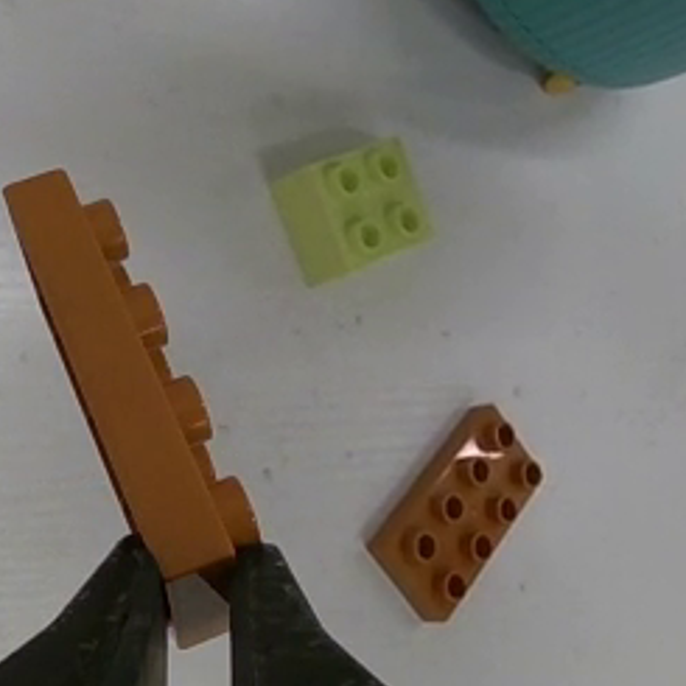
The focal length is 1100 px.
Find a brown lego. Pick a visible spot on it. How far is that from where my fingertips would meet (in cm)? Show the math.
Where the fingertips would meet: at (197, 563), depth ~ 14.9 cm
Brown lego: at (477, 483), depth ~ 32.7 cm
Forward = object depth - fingertip depth = 32.7 - 14.9 = 17.8 cm
Right of the fingertips ~ 7.6 cm
Down from the fingertips ~ -0.5 cm
Total distance = sqrt(forward**2 + right**2 + down**2) = sqrt(17.8**2 + 7.6**2 + (-0.5)**2) = 19.4 cm
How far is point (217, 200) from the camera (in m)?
0.300
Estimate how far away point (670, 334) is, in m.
0.408
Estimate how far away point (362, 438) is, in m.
0.320
